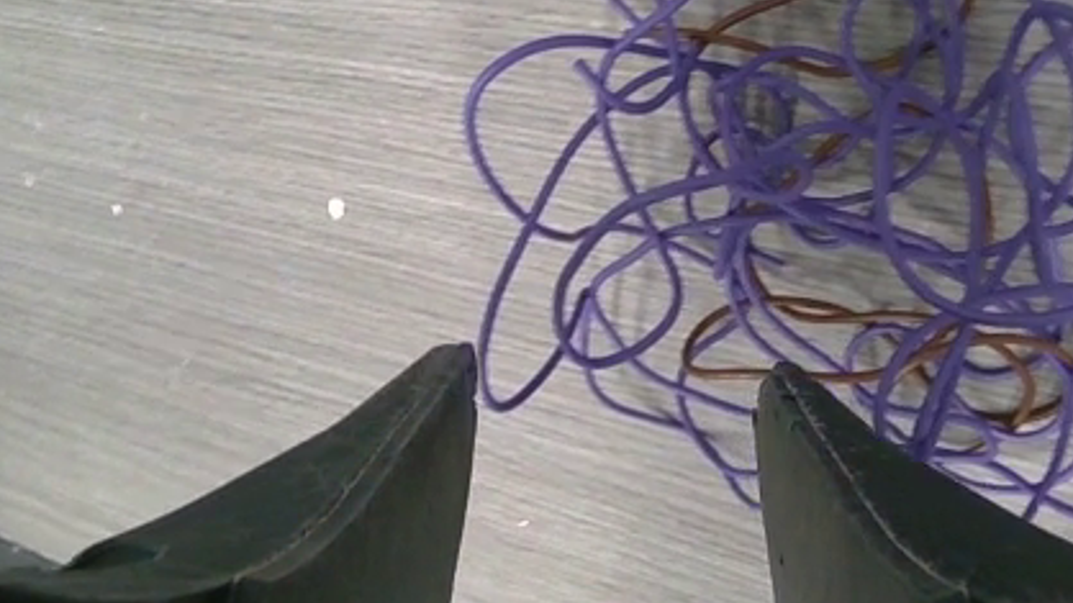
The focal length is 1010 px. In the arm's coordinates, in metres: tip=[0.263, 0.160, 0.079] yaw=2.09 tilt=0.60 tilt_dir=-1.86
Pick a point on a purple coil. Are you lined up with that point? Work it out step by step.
Purple coil: at (755, 198)
Where the gripper would land if it went straight down: (748, 225)
Offset right in the picture ≈ 0.002 m
Offset up in the picture ≈ 0.007 m
Picture right, in the arm's axes = (cos(yaw), sin(yaw)) = (cos(2.09), sin(2.09)) = (-0.496, 0.868)
Picture up, in the arm's axes = (-sin(yaw), cos(yaw)) = (-0.868, -0.496)
Move = offset right × picture right + offset up × picture up = 0.002 × (-0.496, 0.868) + 0.007 × (-0.868, -0.496) = (-0.007, -0.002) m
New position = tip + move = (0.263, 0.160) + (-0.007, -0.002) = (0.256, 0.158) m
Length of the move = √((-0.007)² + (-0.002)²) = 0.007 m
Lined up (within 0.02 m)? 0.007 < 0.02, so yes
